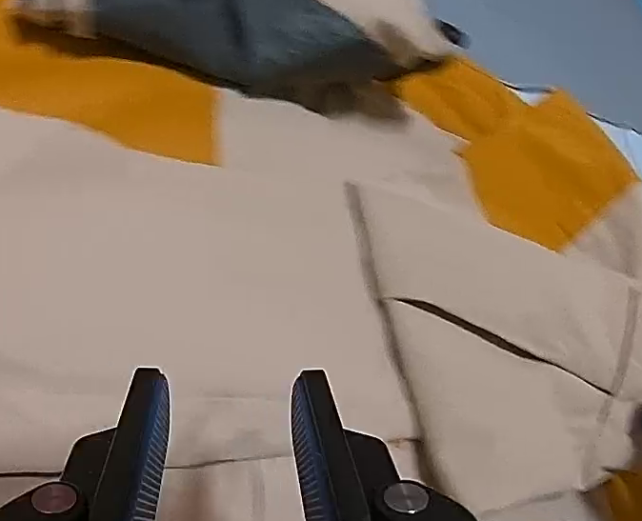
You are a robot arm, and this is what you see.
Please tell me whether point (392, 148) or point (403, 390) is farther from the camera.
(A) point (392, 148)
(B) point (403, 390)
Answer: (A)
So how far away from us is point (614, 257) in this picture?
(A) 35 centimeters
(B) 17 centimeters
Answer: (A)
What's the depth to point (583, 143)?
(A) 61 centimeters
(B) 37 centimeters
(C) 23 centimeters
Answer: (B)
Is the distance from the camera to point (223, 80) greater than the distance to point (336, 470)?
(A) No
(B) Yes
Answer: (B)
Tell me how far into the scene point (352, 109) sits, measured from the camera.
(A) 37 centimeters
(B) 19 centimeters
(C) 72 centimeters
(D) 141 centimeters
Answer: (A)
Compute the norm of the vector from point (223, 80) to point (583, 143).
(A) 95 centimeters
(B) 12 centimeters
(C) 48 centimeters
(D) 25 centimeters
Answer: (D)
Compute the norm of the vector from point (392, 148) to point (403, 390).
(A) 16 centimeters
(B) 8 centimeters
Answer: (A)
